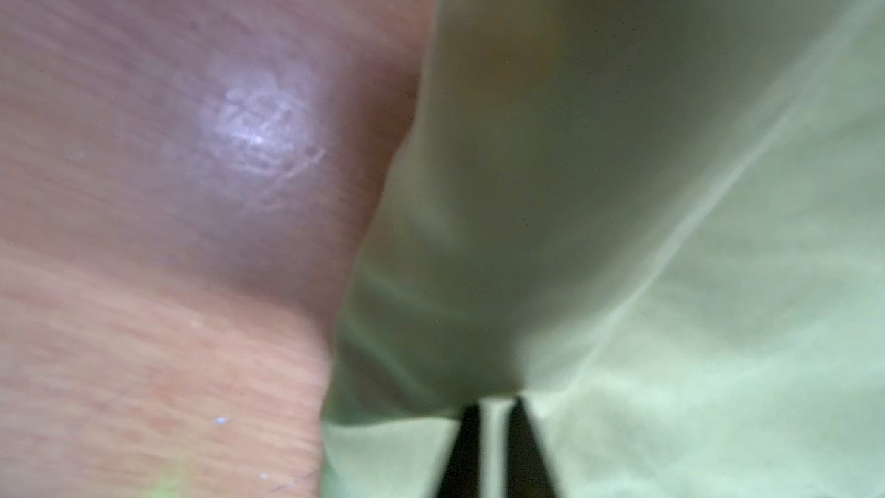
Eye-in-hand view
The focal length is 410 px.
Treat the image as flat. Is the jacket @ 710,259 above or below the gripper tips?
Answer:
Above
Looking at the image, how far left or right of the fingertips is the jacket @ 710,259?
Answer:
Right by 5.0 centimetres
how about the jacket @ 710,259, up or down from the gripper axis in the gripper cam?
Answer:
Up
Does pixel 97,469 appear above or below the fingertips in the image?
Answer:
Below
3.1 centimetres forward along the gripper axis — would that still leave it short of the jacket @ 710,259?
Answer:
Nope
